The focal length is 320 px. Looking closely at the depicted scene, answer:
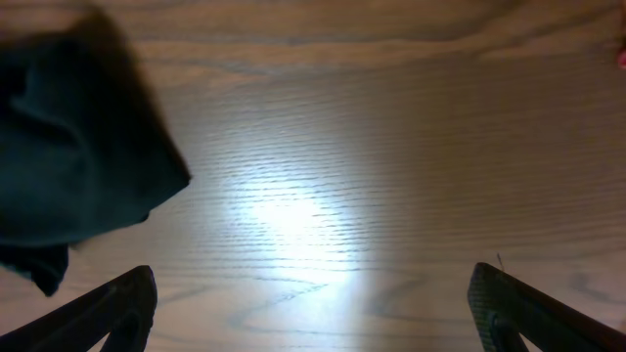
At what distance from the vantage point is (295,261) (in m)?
0.277

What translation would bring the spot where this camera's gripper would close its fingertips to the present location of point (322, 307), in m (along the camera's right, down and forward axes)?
(0.012, 0.090, 0.201)

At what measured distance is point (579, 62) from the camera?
20.3 cm

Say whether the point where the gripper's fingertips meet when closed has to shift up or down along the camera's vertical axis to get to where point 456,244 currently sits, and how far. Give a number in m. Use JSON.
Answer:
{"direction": "down", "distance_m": 0.024}

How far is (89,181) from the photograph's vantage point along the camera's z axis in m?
0.200

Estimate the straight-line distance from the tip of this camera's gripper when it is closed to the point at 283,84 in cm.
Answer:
15.8

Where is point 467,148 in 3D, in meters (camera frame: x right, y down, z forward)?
(0.114, -0.019, 0.229)

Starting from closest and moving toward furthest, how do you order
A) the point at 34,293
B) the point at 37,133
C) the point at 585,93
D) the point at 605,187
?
1. the point at 37,133
2. the point at 585,93
3. the point at 605,187
4. the point at 34,293

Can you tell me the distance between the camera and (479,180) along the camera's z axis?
0.783 ft

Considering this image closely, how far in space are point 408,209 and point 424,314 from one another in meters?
0.113

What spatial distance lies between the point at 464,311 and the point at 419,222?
10.8cm

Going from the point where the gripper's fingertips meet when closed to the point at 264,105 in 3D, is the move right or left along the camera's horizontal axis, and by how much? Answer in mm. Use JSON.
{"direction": "left", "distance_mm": 32}

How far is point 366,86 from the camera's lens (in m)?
0.216

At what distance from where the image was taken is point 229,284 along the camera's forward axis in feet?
0.953

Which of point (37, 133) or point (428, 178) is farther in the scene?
point (428, 178)

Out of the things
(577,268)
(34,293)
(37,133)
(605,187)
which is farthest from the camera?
(34,293)

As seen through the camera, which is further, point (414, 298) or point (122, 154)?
point (414, 298)

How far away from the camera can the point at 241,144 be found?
237 millimetres

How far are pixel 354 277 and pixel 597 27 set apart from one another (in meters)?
0.243

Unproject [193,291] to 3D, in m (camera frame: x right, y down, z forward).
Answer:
(-0.110, 0.110, 0.297)

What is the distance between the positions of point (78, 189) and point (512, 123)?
0.964 feet

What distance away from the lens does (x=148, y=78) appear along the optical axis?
8.73 inches

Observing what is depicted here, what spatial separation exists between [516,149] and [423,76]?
8.9 cm

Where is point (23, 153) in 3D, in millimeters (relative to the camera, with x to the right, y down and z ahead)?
(-171, -13, 188)

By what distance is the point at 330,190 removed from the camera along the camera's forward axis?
24.8cm

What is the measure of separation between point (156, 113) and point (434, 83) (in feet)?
0.651

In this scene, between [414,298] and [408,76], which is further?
[414,298]
